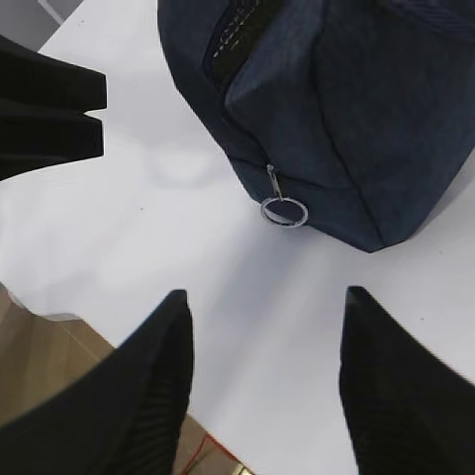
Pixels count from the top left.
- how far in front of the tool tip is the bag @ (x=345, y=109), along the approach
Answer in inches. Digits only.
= 4.3
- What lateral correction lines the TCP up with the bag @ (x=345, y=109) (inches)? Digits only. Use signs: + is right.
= 1.5
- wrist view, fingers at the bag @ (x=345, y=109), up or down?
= up
